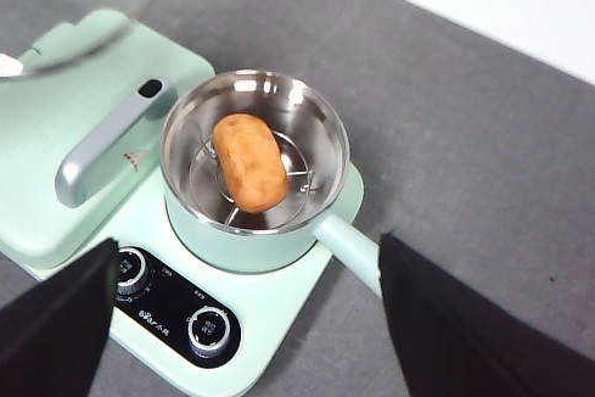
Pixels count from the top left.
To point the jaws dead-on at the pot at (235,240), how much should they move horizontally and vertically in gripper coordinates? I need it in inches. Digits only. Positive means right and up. (-0.4, -6.4)
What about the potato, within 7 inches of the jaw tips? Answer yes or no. No
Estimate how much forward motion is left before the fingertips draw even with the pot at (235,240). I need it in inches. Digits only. 9.9
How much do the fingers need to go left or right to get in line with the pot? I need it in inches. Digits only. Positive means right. -0.4
